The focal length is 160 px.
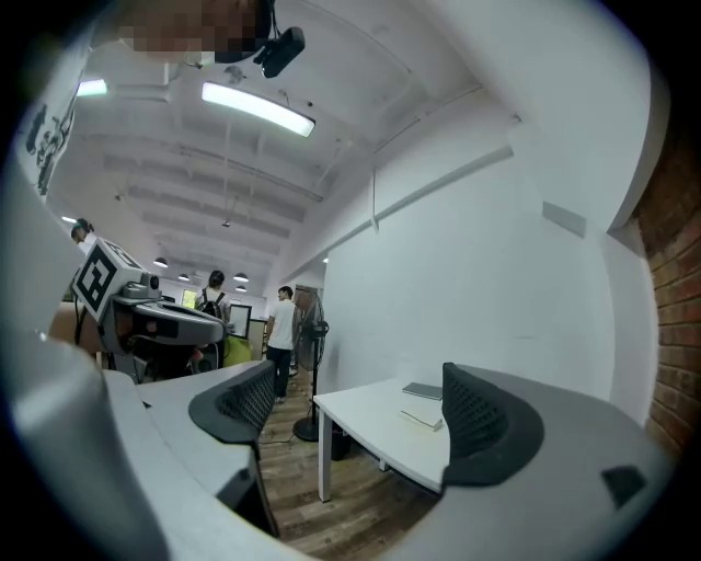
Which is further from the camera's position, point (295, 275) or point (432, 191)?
point (295, 275)

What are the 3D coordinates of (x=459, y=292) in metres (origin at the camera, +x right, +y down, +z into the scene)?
(0.625, 0.067, 0.877)

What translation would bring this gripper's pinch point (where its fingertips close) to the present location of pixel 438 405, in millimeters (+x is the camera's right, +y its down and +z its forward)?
(403, 528, 503)

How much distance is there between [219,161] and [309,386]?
3761 millimetres

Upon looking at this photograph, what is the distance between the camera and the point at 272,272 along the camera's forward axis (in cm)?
516.3

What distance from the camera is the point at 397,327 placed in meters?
1.19

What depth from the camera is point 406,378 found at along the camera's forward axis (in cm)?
100.6

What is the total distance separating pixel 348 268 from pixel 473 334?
1390mm

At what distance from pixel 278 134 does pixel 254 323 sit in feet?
9.73

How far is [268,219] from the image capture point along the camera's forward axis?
3759mm

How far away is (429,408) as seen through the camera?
59.6 centimetres

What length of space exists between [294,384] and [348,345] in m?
1.96

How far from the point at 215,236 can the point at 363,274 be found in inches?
183.85

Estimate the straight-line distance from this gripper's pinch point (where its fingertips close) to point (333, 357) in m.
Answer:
1.85

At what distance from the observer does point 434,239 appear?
108.3cm

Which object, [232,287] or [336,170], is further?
[232,287]

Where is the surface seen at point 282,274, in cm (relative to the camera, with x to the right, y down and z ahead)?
(-197.9, -17.0, 440.9)

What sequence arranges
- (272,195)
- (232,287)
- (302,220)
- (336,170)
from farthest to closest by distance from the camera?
1. (232,287)
2. (302,220)
3. (272,195)
4. (336,170)

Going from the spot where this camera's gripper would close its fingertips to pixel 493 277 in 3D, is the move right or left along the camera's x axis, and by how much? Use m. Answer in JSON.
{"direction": "right", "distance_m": 0.759}

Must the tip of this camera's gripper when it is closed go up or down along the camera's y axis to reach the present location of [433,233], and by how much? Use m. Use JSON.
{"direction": "up", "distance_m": 0.388}

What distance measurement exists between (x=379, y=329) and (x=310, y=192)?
2.71 m

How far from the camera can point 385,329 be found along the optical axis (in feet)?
4.17

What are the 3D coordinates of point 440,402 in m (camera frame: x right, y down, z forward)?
(0.423, 0.590, 0.639)

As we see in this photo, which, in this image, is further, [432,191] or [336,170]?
[336,170]

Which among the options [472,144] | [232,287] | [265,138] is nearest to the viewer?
[472,144]

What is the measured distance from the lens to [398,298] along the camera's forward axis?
1.24m

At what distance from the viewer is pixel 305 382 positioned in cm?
239.8
